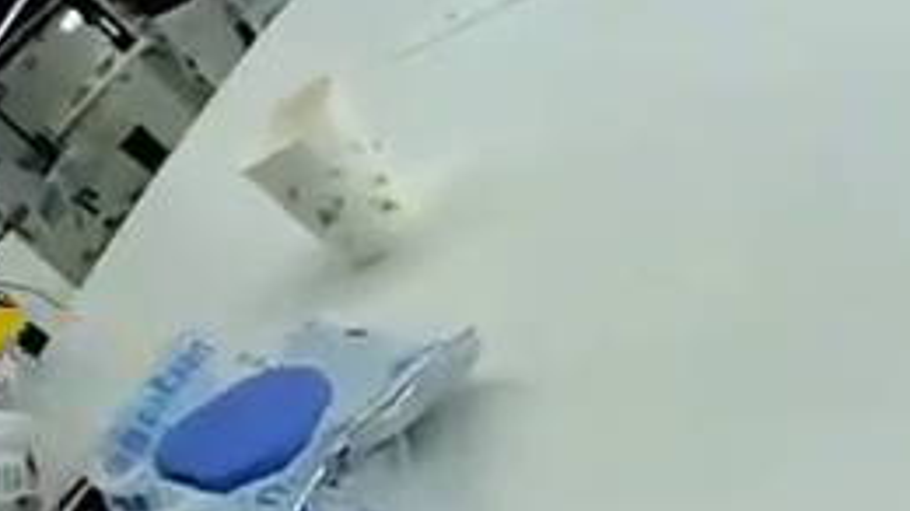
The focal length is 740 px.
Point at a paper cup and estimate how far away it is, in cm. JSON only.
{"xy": [320, 166], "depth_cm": 34.2}
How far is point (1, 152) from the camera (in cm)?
471.0
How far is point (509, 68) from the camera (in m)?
0.429
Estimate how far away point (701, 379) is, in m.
0.204
